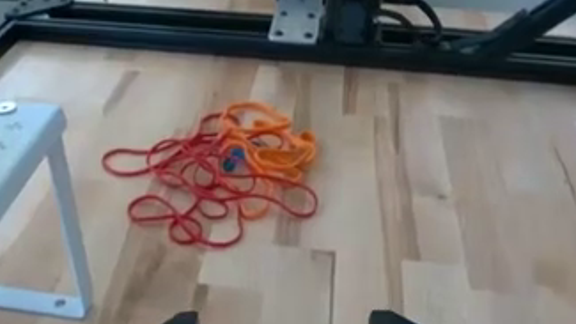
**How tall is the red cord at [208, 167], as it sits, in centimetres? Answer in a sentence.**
Its top is 1.9 cm up.

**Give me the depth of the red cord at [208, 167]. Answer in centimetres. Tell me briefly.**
Depth: 45.4 cm.

